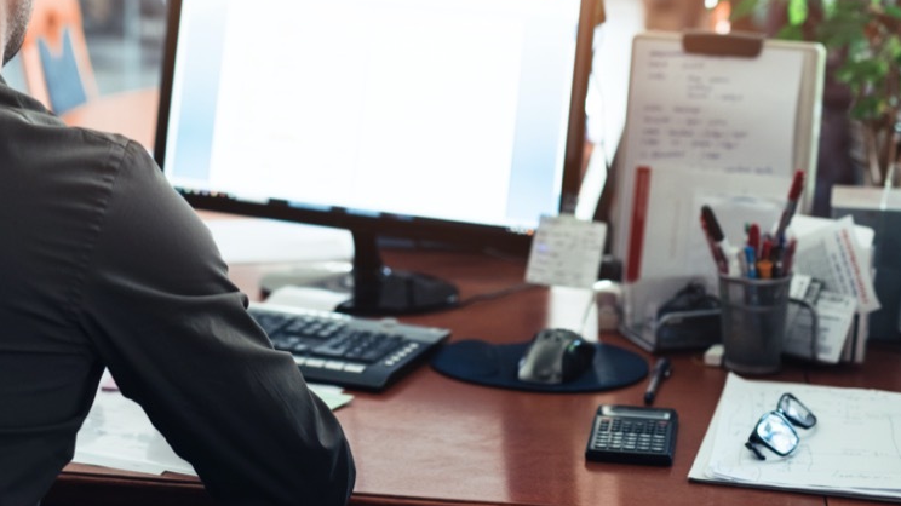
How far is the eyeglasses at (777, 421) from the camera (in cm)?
138.8
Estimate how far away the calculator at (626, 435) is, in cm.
138.9
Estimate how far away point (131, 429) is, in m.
1.401
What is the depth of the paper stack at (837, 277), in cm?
162.7
